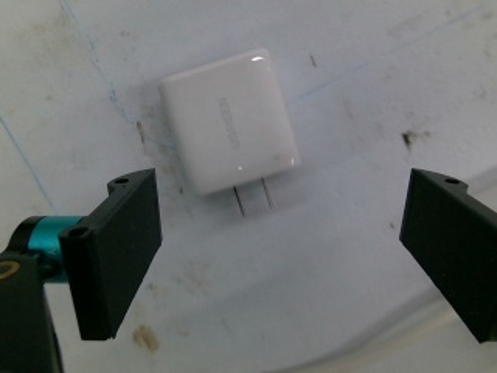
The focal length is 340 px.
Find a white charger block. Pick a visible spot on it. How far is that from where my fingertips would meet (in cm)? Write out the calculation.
Where the fingertips would meet: pixel (281, 192), depth: about 11.2 cm
White charger block: pixel (227, 115), depth: about 15.3 cm
Forward = object depth - fingertip depth = 15.3 - 11.2 = 4.1 cm
Right of the fingertips: about -2.1 cm
Down from the fingertips: about -3.4 cm
Straight-line distance = sqrt(forward^2 + right^2 + down^2) = sqrt(4.1^2 + (-2.1)^2 + (-3.4)^2) = 5.7 cm
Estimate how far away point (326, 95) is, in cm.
15.6
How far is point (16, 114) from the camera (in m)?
0.156
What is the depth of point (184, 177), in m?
0.162
